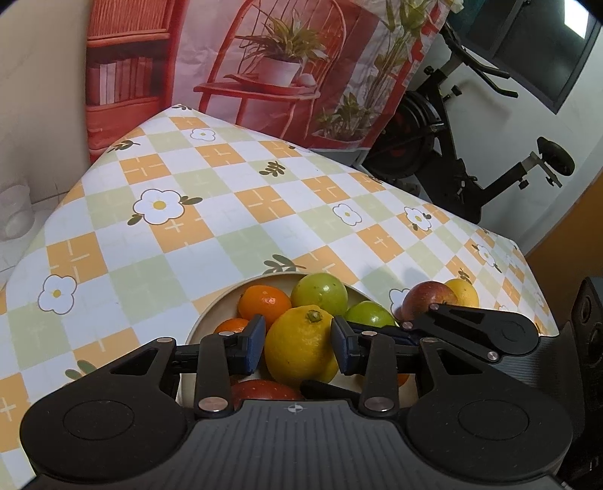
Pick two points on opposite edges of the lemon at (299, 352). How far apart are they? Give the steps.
Actual size ~ 4.3 cm
Edge pixels: (295, 307), (303, 380)
Apparent size = sqrt((303 - 295)**2 + (380 - 307)**2) = 73 px
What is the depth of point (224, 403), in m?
0.060
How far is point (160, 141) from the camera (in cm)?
34.5
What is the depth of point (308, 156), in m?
0.448
